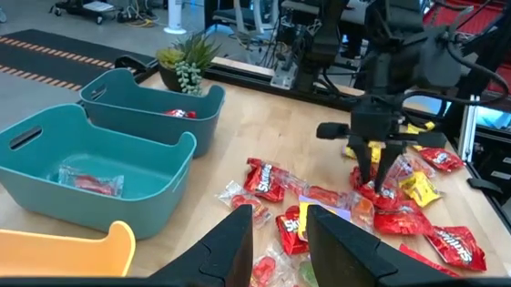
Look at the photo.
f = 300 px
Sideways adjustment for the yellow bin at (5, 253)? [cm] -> left 24.4 centimetres
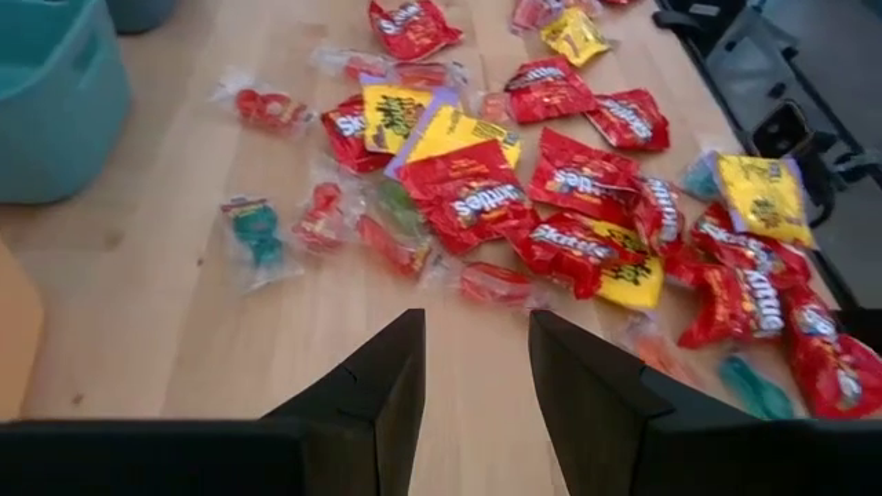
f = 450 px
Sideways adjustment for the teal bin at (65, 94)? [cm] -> left 20.4 centimetres
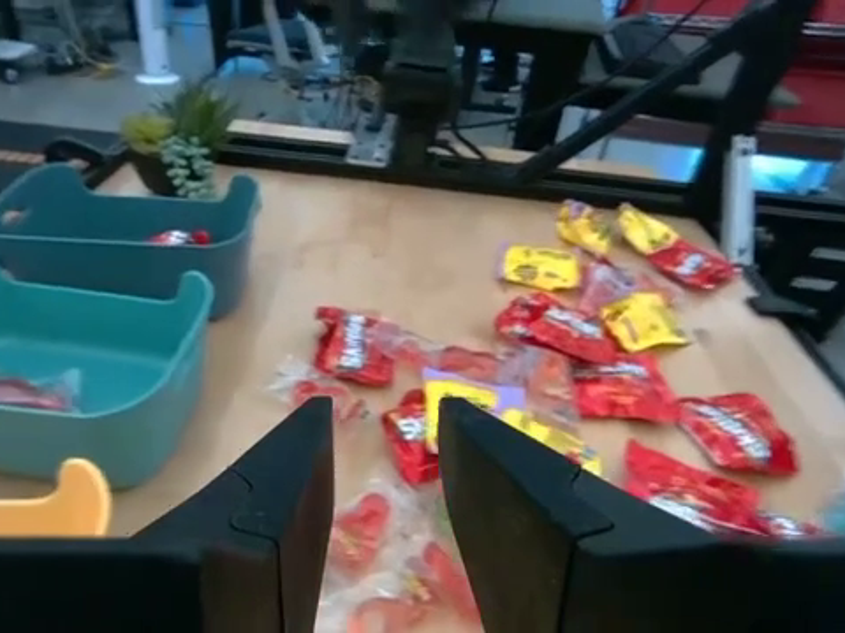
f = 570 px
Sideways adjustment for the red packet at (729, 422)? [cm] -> right 26.1 centimetres
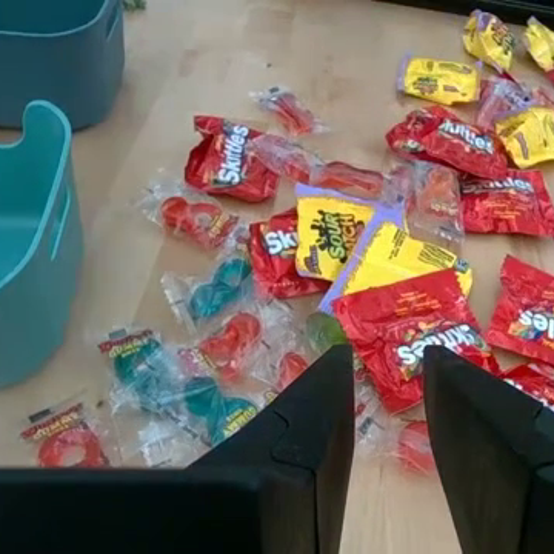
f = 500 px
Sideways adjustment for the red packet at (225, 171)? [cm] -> left 9.8 centimetres
